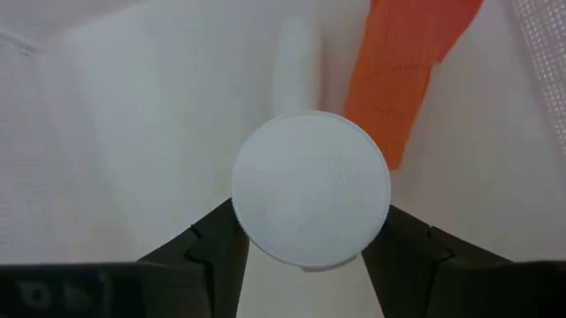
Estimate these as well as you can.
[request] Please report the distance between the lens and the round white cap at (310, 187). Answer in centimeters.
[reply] Depth: 7.8 centimeters.
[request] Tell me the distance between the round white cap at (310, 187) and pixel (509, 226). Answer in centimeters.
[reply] My estimate is 18.1 centimeters.
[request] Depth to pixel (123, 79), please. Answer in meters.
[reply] Roughly 0.219 meters.
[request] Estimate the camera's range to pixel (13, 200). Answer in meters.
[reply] About 0.234 meters.
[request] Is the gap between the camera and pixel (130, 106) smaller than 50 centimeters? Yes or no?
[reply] Yes.
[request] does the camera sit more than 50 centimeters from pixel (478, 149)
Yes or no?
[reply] No.
